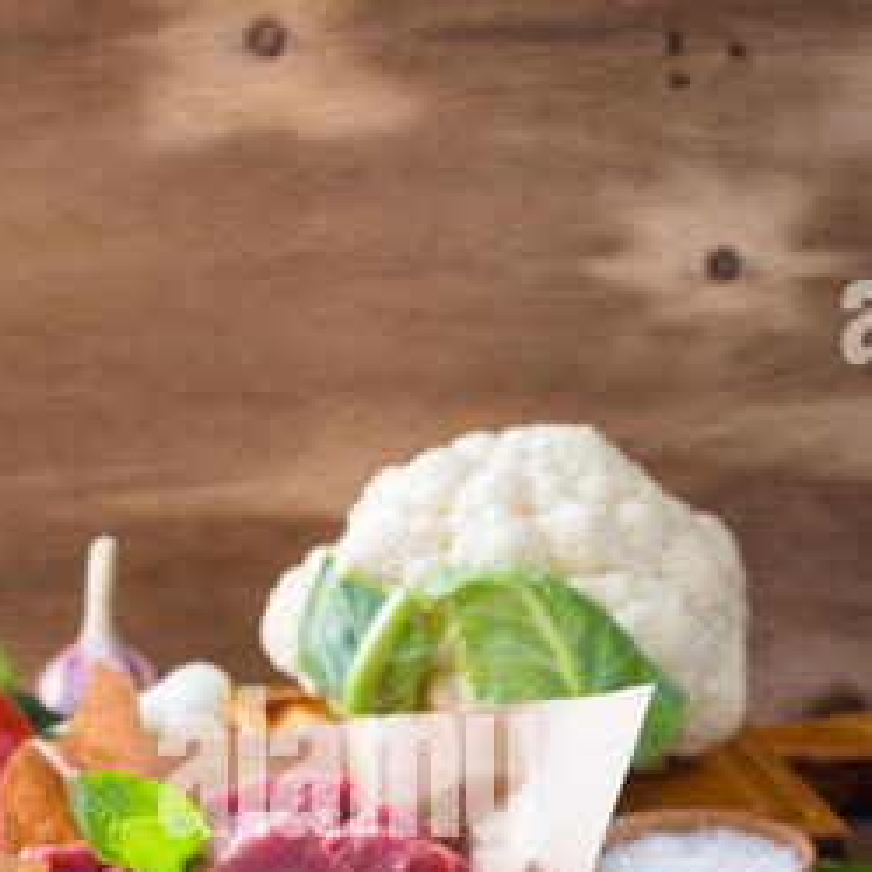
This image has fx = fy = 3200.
* **true width of the cauliflower head:** 14 centimetres.
